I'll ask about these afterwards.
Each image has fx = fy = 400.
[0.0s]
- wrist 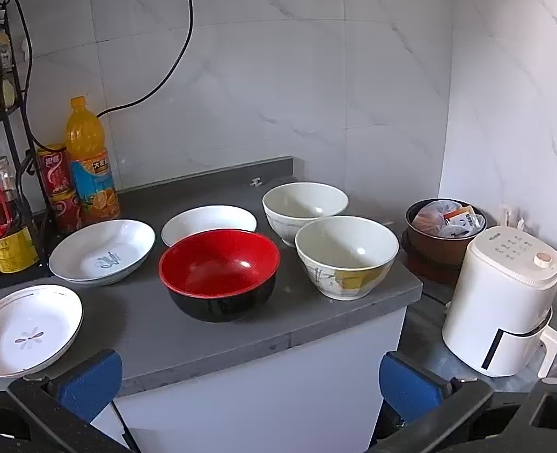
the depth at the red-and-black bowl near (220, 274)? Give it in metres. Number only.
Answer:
0.590
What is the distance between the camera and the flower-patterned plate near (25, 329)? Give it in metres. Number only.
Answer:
0.501
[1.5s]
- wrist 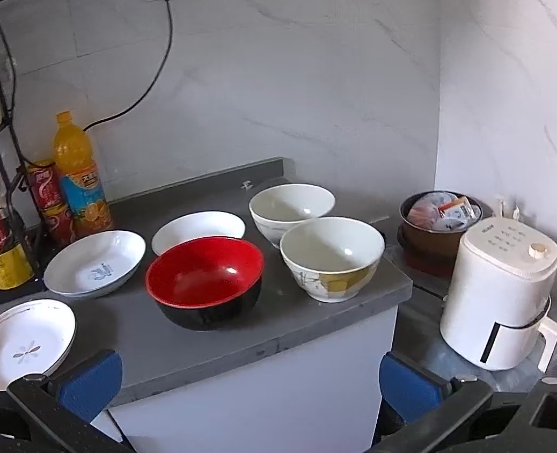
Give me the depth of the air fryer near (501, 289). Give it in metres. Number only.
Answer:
0.620
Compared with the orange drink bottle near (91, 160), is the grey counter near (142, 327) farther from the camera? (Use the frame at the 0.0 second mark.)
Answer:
no
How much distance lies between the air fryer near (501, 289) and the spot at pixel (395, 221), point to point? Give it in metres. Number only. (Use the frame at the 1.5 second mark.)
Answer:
0.647
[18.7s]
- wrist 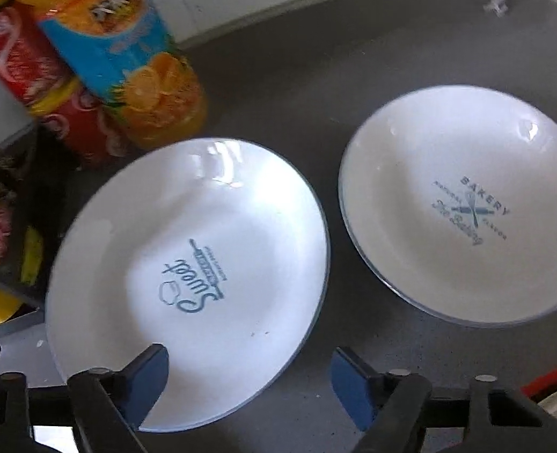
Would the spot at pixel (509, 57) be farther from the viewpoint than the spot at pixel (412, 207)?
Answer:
yes
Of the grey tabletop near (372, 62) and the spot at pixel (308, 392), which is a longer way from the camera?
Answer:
grey tabletop near (372, 62)
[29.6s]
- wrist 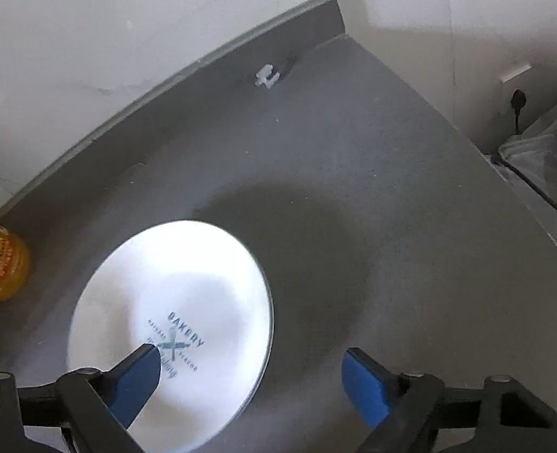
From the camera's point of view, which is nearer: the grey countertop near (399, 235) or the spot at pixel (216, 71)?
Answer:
grey countertop near (399, 235)
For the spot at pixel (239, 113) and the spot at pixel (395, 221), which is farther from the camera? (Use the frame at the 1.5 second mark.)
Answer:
spot at pixel (395, 221)
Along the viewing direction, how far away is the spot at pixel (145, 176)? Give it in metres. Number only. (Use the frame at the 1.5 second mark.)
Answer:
0.860
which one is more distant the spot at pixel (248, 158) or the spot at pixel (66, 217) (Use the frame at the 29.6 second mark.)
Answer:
spot at pixel (66, 217)
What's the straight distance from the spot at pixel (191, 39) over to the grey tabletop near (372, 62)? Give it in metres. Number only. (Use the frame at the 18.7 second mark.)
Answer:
0.170
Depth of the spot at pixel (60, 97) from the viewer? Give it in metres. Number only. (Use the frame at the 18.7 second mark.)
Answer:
0.278
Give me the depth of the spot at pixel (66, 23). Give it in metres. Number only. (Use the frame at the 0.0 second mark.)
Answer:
0.635
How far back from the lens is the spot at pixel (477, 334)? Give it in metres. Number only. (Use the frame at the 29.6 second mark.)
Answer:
0.216
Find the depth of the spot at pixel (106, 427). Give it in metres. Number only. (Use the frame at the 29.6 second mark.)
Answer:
0.062
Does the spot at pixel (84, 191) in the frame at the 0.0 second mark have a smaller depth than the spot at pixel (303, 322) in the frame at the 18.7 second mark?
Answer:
no
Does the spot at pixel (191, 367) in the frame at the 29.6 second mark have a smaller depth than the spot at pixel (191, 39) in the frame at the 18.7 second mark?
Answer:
yes
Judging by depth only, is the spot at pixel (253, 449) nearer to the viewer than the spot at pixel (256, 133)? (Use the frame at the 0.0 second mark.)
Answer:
yes
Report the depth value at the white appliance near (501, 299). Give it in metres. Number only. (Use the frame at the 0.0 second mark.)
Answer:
0.634
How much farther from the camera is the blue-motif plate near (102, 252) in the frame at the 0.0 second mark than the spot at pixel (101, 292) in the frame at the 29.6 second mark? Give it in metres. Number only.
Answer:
0.402
